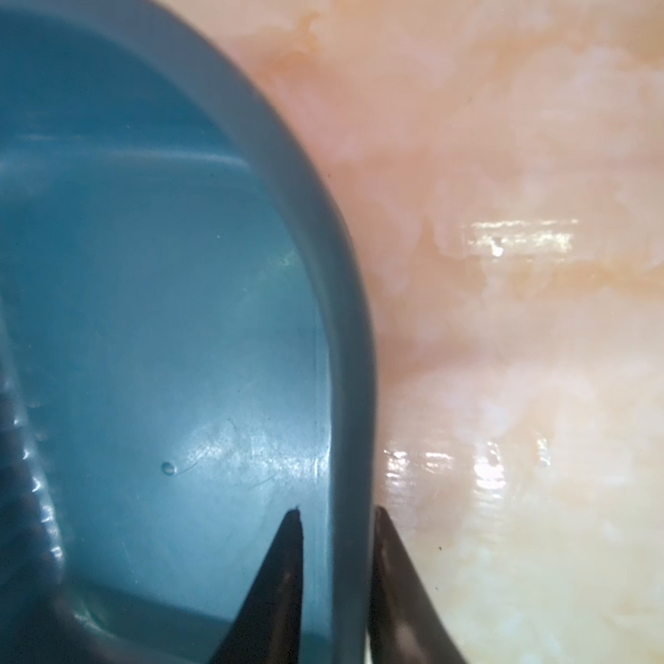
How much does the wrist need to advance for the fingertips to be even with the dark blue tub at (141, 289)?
Roughly 0.050 meters ahead of the tips.
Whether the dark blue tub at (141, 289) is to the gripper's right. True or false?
false
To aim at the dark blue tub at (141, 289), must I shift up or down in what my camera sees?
Up in the wrist-cam view.
